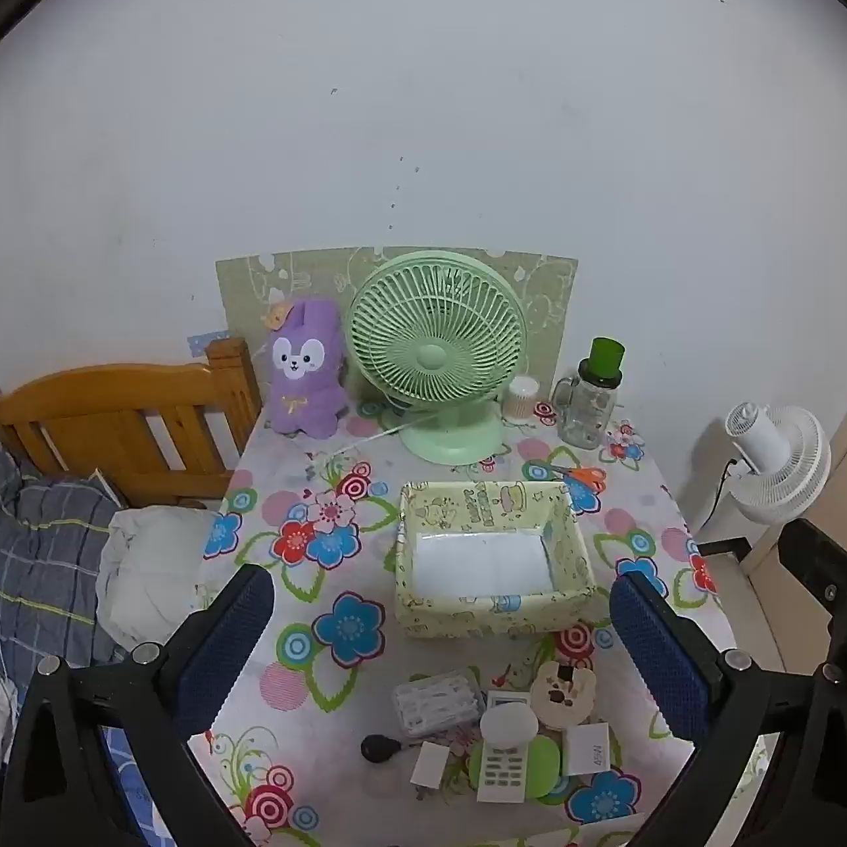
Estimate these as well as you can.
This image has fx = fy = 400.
Input: Taking the purple plush as the reference, is the green desk fan closer or farther from the camera's point of view?
Output: closer
Input: Find the purple plush in the image. Is the green desk fan to the right or left of it?
Output: right
Input: Considering the gripper fingers open to 100 mm, is the green desk fan too wide to fit between them? Return a boolean.
Output: True
